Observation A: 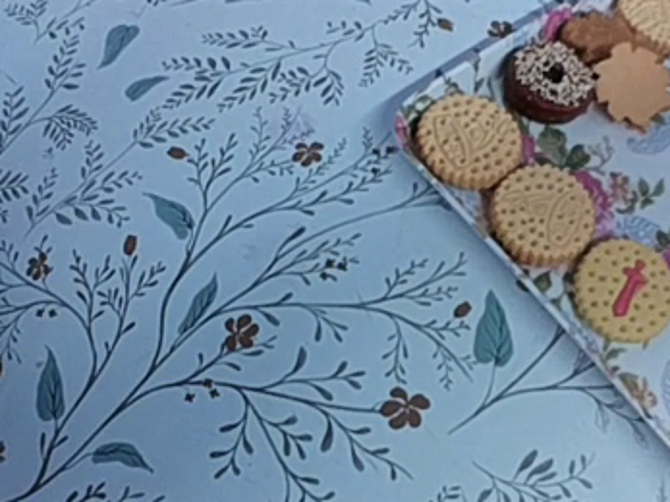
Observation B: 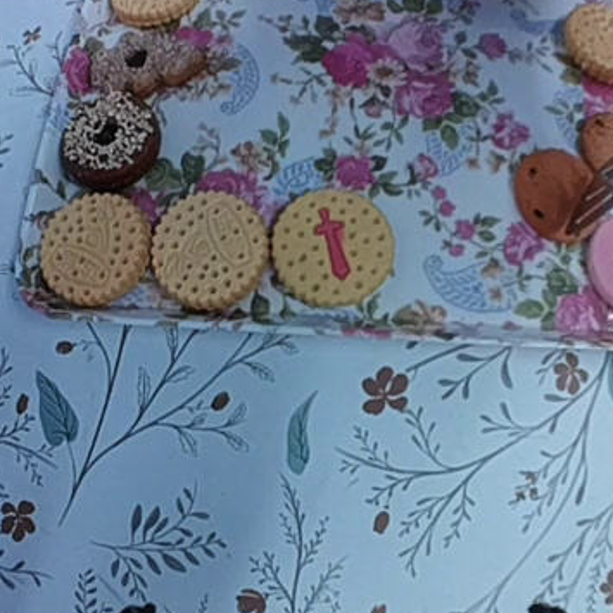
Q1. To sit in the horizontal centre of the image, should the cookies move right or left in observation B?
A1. right

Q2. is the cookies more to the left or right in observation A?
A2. right

